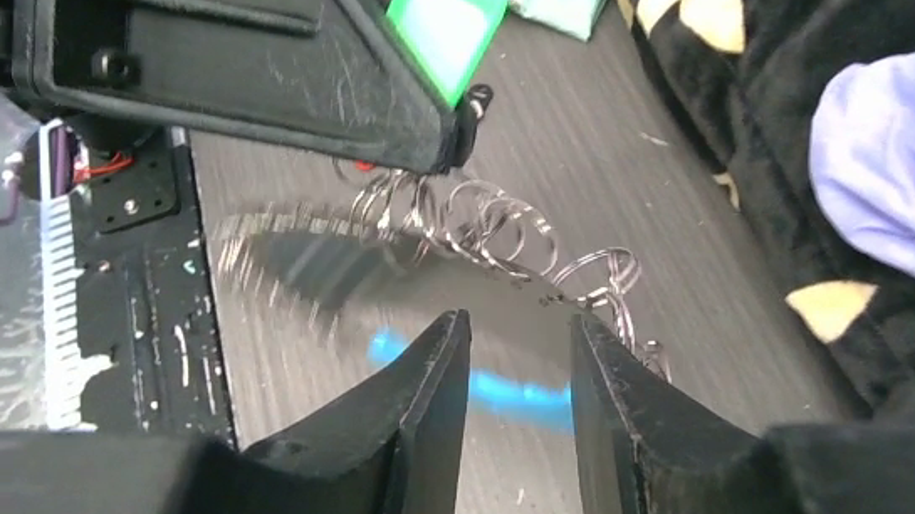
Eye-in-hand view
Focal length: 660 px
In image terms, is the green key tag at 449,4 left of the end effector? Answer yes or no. yes
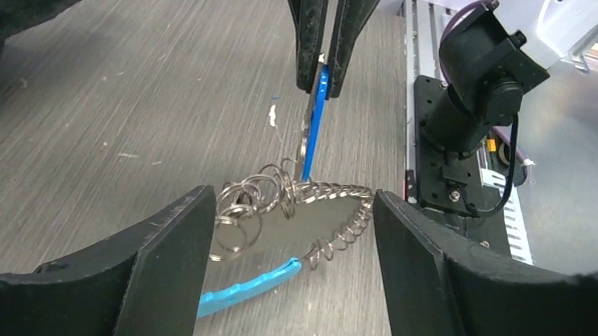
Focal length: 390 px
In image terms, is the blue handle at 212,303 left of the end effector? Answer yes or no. yes
